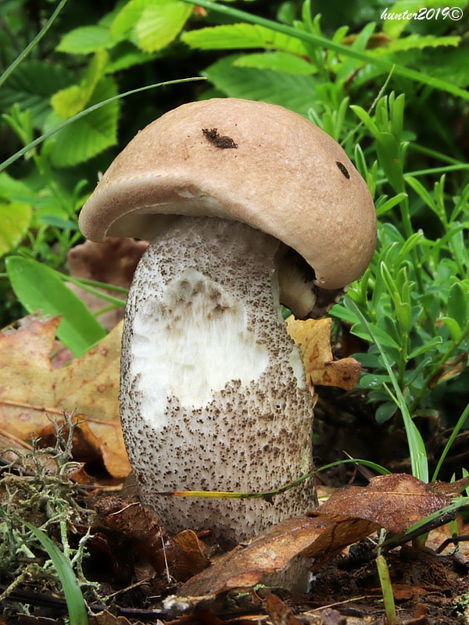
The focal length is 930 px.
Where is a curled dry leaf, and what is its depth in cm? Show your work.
Location: (322, 533)
Edges: (177, 596), (430, 486)
Apparent size = sqrt((430 - 177)^2 + (596 - 486)^2) = 276 px
True size ≈ 7.4 cm
Distance from the camera = focal length * true size / apparent size = 930 * 7.4 / 276 = 24.9 cm
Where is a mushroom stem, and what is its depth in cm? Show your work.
Location: (214, 381)
Edges: (195, 217), (230, 541)
Apparent size = sqrt((230 - 195)^2 + (541 - 217)^2) = 326 px
True size ≈ 10.0 cm
Distance from the camera = focal length * true size / apparent size = 930 * 10.0 / 326 = 28.5 cm
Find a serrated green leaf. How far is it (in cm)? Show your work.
Location: (241, 39)
Edges: (182, 36), (302, 44)
Apparent size = sqrt((302 - 182)^2 + (44 - 36)^2) = 120 px
True size ≈ 5.6 cm
Distance from the camera = focal length * true size / apparent size = 930 * 5.6 / 120 = 43.4 cm
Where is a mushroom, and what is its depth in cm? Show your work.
Location: (227, 301)
Edges: (211, 529), (242, 101)
Apparent size = sqrt((242 - 211)^2 + (529 - 101)^2) = 429 px
True size ≈ 13.1 cm
Distance from the camera = focal length * true size / apparent size = 930 * 13.1 / 429 = 28.4 cm
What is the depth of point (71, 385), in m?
0.37
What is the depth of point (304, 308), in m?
0.31
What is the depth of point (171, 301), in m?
0.29
